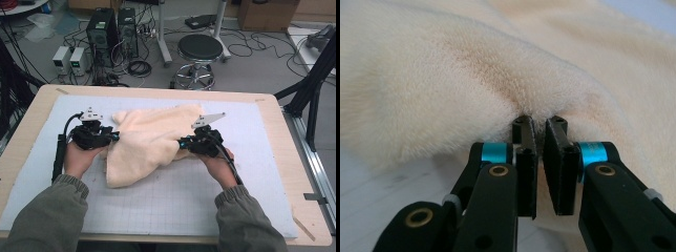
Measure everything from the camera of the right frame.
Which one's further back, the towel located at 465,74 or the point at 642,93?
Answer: the point at 642,93
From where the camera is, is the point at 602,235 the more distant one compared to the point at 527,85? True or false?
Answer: false
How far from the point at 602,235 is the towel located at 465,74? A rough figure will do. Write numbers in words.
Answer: eleven centimetres
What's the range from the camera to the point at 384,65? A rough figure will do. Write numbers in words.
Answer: fifteen centimetres
